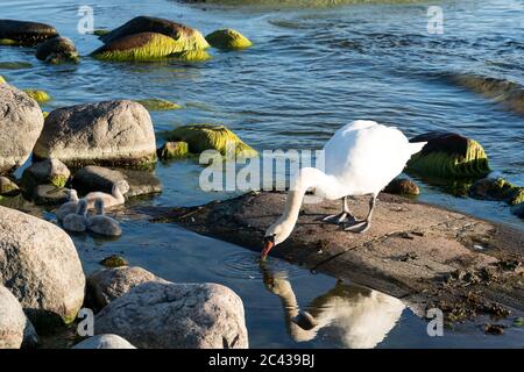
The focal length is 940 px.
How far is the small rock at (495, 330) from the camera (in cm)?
777.7
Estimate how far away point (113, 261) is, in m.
9.16
